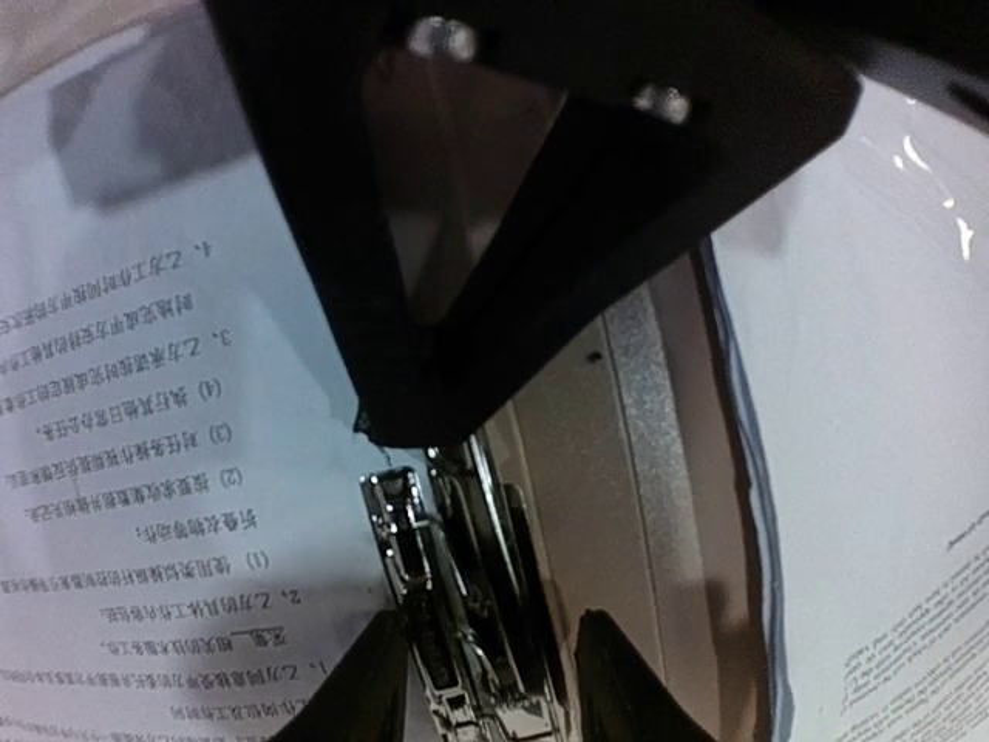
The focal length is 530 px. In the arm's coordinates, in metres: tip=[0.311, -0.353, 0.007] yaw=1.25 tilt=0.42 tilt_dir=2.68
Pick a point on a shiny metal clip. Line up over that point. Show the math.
Shiny metal clip: pixel (448, 603)
Going straight down, the gripper lands at: (491, 625)
Error right in the picture ≈ -0.008 m
Error up in the picture ≈ 0.006 m
Picture right, in the arm's axes = (cos(yaw), sin(yaw)) = (cos(1.25), sin(1.25)) = (0.315, 0.949)
Picture up, in the arm's axes = (-sin(yaw), cos(yaw)) = (-0.949, 0.315)
Move = error right × picture right + error up × picture up = -0.008 × (0.315, 0.949) + 0.006 × (-0.949, 0.315) = (-0.008, -0.006) m
New position = tip + move = (0.311, -0.353) + (-0.008, -0.006) = (0.303, -0.359) m
Length of the move = √((-0.008)² + (-0.006)²) = 0.010 m
Already lined up (within 0.02 m)? 0.010 < 0.02, so yes
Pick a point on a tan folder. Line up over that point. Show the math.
Tan folder: pixel (572, 464)
Going straight down, the gripper lands at: (491, 625)
Error right in the picture ≈ 0.016 m
Error up in the picture ≈ 0.034 m
Picture right, in the arm's axes = (cos(yaw), sin(yaw)) = (cos(1.25), sin(1.25)) = (0.315, 0.949)
Picture up, in the arm's axes = (-sin(yaw), cos(yaw)) = (-0.949, 0.315)
Move = error right × picture right + error up × picture up = 0.016 × (0.315, 0.949) + 0.034 × (-0.949, 0.315) = (-0.027, 0.026) m
New position = tip + move = (0.311, -0.353) + (-0.027, 0.026) = (0.284, -0.327) m
Length of the move = √((-0.027)² + 0.026²) = 0.037 m
Already lined up (within 0.02 m)? 0.037 ≥ 0.02, so no
